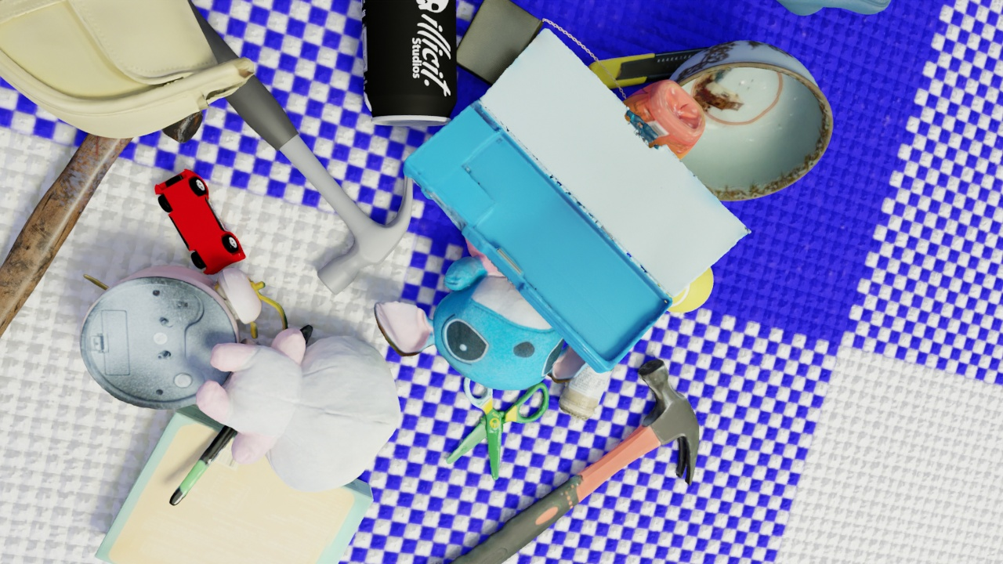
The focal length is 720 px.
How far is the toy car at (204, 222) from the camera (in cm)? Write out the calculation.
Edges: (172, 176), (224, 268)
Actual size ≈ 9.0 cm
Size in pixels = √((224 − 172)² + (268 − 176)²) = 106 px
Distance from the camera = focal length × actual size ÷ size in pixels = 720 × 9.0 ÷ 106 = 61.1 cm
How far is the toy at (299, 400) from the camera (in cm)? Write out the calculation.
Edges: (199, 409), (401, 409)
Actual size ≈ 17.1 cm
Size in pixels = 401 − 199 = 202 px
Distance from the camera = focal length × actual size ÷ size in pixels = 720 × 17.1 ÷ 202 = 61.0 cm
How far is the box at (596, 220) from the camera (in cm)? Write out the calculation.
Edges: (465, 108), (665, 312)
Actual size ≈ 24.3 cm
Size in pixels = √((665 − 465)² + (312 − 108)²) = 286 px
Distance from the camera = focal length × actual size ÷ size in pixels = 720 × 24.3 ÷ 286 = 61.2 cm
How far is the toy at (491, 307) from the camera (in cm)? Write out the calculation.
Edges: (455, 260), (565, 380)
Actual size ≈ 14.9 cm
Size in pixels = √((565 − 455)² + (380 − 260)²) = 163 px
Distance from the camera = focal length × actual size ÷ size in pixels = 720 × 14.9 ÷ 163 = 65.8 cm
